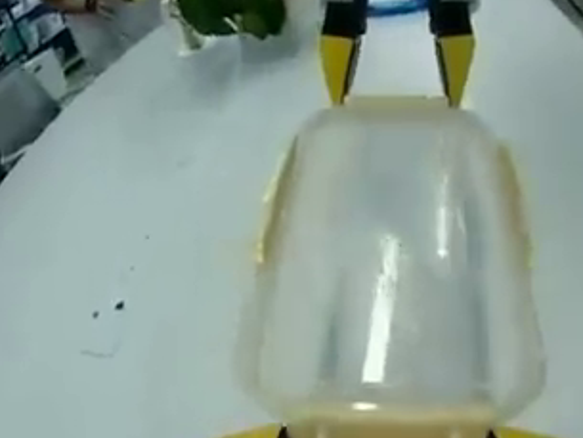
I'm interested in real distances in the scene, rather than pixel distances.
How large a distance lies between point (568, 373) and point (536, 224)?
0.448 feet

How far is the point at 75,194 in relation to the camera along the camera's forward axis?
0.563 m

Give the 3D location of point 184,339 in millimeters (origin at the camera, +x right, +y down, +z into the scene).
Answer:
(-92, 97, 319)

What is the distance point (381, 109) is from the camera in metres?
0.223

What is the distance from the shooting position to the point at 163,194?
0.475 m

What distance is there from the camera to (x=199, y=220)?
41.9 centimetres

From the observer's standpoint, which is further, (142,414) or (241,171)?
(241,171)

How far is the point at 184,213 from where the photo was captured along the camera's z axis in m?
0.437

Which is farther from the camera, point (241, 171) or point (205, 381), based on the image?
point (241, 171)

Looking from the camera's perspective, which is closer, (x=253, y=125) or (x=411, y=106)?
(x=411, y=106)

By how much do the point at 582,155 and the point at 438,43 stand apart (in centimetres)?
24.8

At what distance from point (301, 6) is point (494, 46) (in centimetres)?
32.8

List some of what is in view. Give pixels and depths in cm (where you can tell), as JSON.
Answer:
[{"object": "white table", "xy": [123, 335], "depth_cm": 34.2}, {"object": "clear plastic food container", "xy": [390, 268]}]

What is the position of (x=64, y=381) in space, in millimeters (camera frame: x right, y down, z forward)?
(-230, 148, 326)

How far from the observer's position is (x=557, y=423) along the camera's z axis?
18.7 cm

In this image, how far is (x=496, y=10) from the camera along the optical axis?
65.7cm

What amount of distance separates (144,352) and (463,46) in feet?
1.085

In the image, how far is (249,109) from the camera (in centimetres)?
56.3
